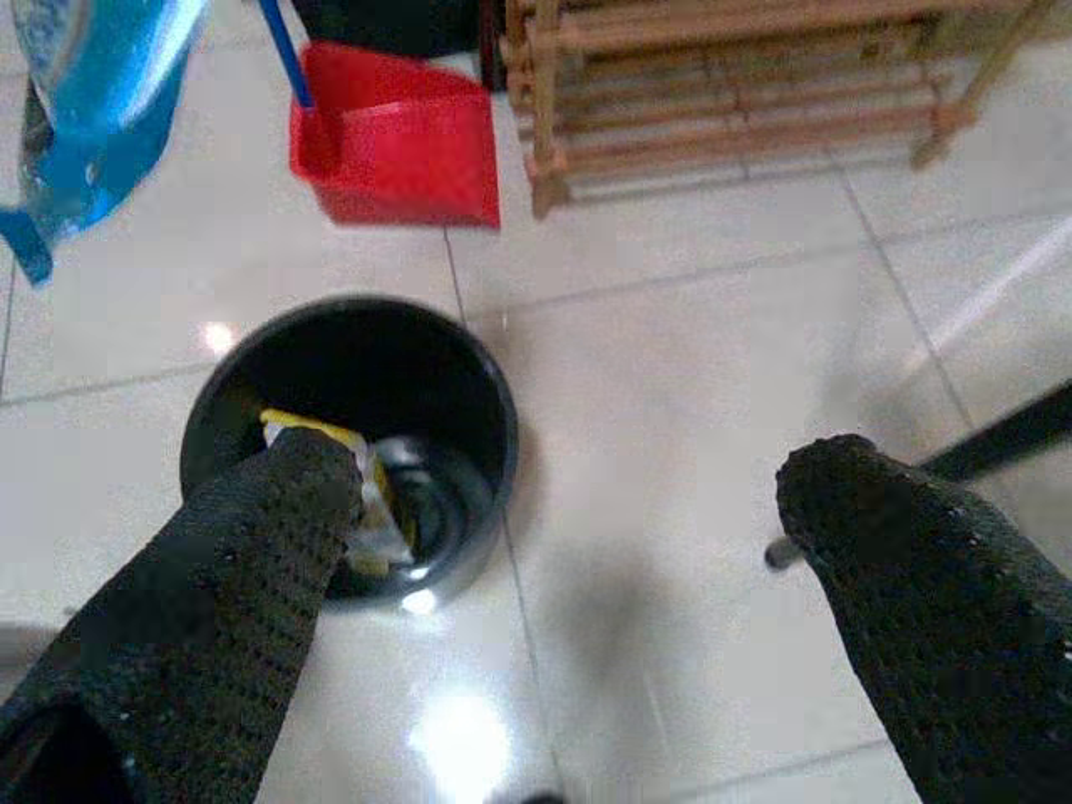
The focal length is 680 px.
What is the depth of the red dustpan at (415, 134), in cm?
84.5
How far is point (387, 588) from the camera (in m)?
0.658
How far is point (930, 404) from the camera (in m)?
0.752
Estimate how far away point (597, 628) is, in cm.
66.0
